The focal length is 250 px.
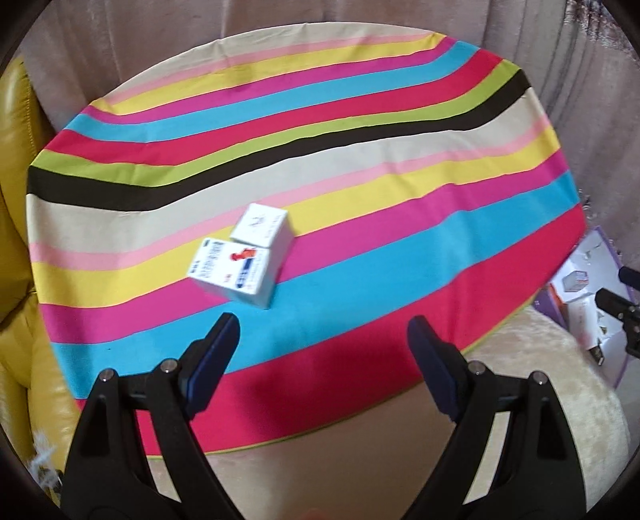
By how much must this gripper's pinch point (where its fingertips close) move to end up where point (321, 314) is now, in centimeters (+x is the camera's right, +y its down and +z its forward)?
(-0.1, 1.9, 7.3)

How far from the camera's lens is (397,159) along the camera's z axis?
1.017ft

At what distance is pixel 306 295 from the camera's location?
8.37 inches

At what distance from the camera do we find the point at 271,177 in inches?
11.64

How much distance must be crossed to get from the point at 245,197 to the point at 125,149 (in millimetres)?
241

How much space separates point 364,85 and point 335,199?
32.4cm

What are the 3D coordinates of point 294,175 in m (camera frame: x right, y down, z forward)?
(-0.036, -0.094, 0.296)

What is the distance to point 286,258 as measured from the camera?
232 millimetres

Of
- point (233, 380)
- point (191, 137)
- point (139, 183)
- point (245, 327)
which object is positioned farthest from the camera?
point (191, 137)

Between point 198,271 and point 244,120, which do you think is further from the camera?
point 244,120

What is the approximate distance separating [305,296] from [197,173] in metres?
0.245

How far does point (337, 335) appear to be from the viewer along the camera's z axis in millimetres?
193

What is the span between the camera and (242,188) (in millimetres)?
288

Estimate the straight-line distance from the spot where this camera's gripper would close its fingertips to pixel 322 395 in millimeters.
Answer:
86

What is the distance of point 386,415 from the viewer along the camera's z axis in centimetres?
15.5

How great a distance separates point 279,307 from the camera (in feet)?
0.679

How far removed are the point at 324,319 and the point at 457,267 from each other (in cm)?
13.7

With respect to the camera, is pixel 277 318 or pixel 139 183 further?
pixel 139 183

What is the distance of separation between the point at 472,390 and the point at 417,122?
435 mm

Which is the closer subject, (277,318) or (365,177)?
(277,318)

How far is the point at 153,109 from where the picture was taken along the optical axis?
33.0 centimetres

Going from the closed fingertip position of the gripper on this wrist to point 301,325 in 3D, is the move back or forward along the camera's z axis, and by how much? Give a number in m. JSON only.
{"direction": "forward", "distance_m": 0.068}

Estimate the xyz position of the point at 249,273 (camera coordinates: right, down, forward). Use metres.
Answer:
(-0.056, 0.017, 0.181)

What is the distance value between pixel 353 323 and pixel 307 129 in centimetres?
30.4

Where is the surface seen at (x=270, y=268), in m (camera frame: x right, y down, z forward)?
(-0.043, 0.014, 0.196)

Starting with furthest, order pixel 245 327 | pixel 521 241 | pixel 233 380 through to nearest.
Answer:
pixel 521 241 → pixel 245 327 → pixel 233 380

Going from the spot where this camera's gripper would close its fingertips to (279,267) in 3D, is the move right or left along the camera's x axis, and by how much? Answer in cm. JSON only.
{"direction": "left", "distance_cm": 3.9}
